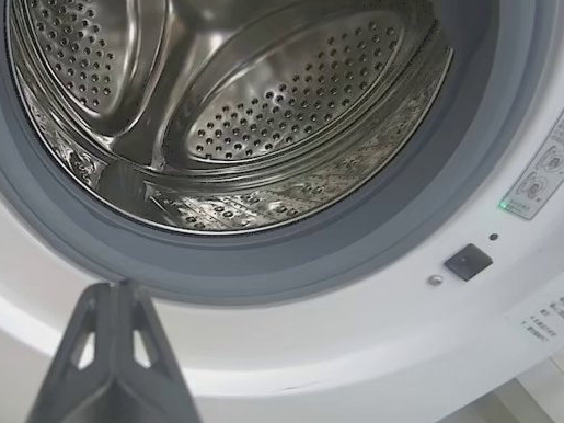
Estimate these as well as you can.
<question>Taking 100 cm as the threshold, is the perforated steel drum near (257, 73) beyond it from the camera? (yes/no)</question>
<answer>no</answer>
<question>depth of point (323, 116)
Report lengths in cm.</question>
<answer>77.4</answer>
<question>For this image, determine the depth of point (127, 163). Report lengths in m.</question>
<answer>0.743</answer>
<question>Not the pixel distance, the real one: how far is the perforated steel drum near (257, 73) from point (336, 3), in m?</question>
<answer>0.117</answer>
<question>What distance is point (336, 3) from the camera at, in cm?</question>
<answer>69.6</answer>
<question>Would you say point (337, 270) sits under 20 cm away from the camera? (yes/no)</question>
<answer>no</answer>
